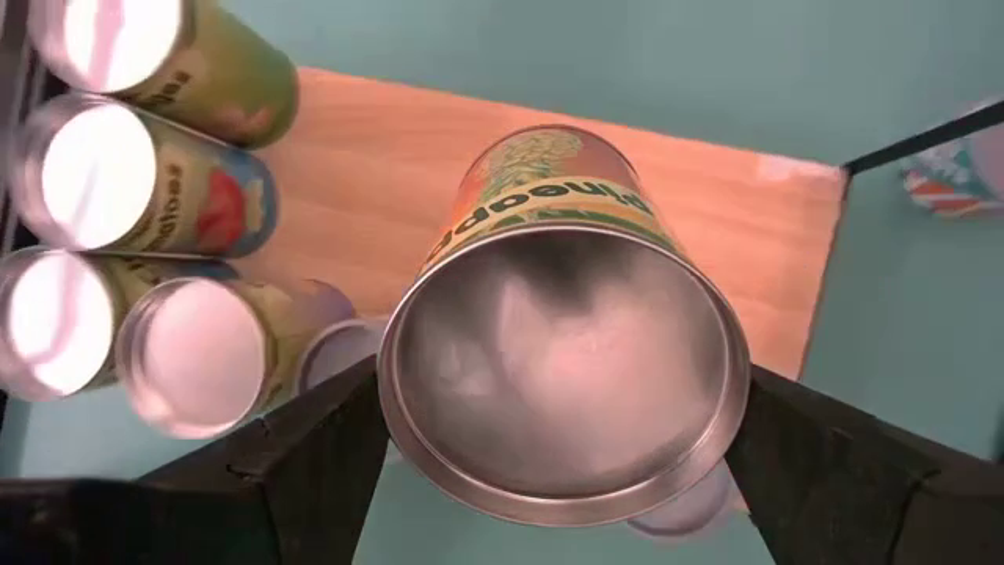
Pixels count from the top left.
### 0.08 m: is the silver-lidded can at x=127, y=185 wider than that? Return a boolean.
false

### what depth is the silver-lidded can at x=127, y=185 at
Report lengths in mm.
roughly 210 mm

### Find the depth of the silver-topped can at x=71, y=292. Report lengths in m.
roughly 0.215 m

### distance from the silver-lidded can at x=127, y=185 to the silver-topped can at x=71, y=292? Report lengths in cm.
roughly 5.3 cm

